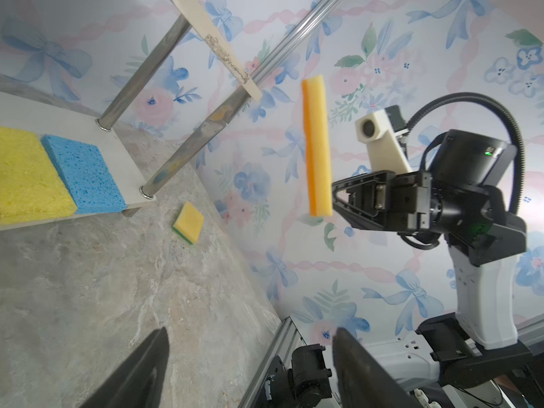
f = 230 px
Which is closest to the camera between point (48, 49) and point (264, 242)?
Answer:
point (48, 49)
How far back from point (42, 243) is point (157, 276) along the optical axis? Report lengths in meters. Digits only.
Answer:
0.135
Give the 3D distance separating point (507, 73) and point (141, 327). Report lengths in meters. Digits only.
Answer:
0.992
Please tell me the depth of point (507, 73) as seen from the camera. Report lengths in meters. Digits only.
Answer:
0.654
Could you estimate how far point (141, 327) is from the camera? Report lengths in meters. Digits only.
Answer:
0.343
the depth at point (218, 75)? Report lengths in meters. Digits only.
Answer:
0.758
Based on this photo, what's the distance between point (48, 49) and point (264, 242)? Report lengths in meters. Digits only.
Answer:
0.727
